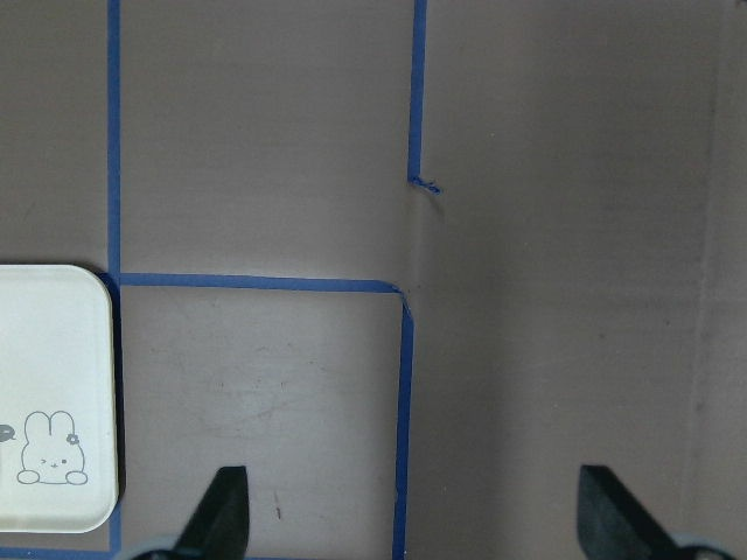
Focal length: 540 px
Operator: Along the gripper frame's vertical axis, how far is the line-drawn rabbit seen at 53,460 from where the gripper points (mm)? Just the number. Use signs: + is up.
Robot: -123
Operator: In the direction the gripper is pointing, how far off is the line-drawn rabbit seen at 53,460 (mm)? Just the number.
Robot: 276
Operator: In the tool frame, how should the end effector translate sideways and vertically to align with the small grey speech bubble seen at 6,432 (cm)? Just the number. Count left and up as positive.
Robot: 32.2, -9.9
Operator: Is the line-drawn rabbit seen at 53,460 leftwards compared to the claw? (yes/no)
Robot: Yes
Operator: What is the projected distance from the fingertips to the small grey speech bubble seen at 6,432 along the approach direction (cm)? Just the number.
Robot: 27.6
